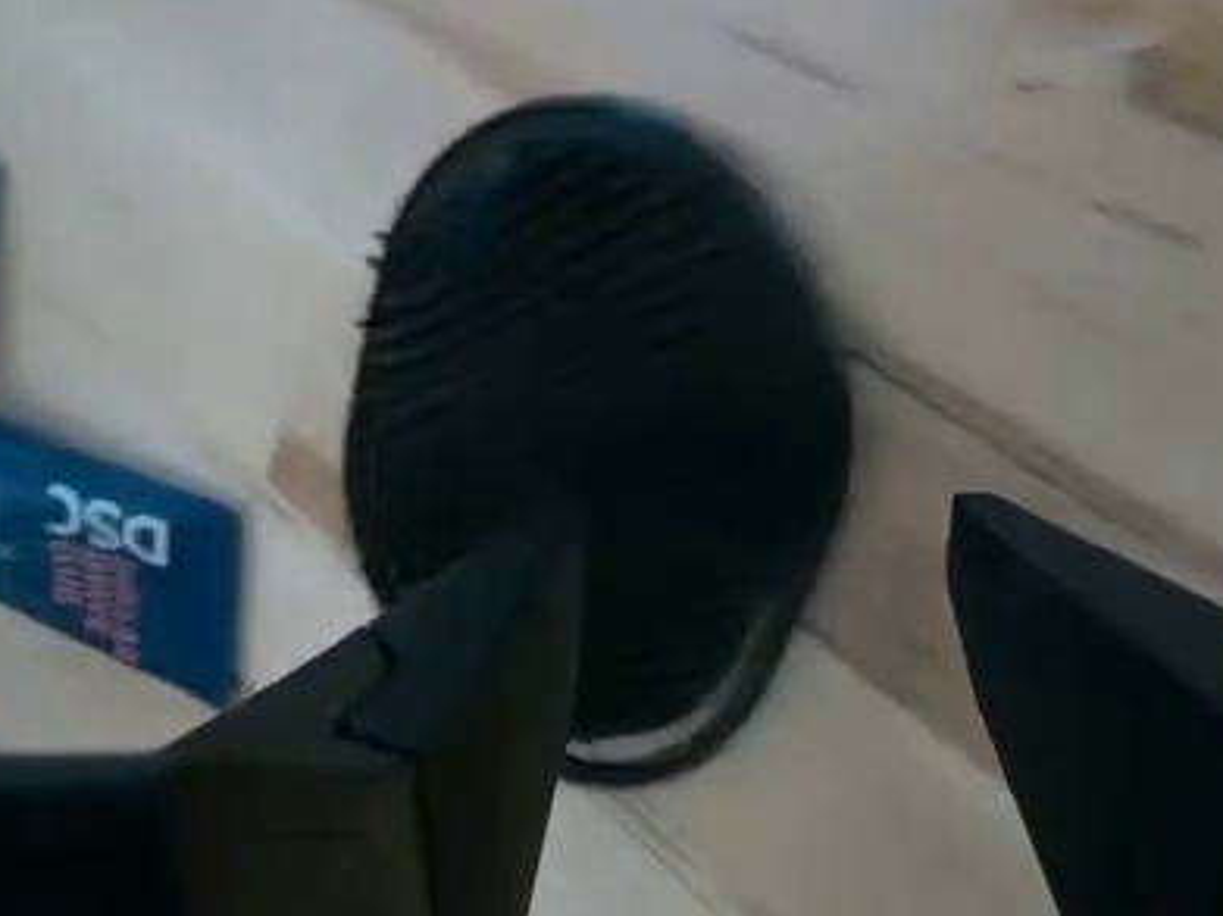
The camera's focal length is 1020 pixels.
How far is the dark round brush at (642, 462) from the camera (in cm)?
13.6
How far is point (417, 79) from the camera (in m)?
0.132
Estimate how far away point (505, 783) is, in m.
0.074
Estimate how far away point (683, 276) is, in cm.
12.0
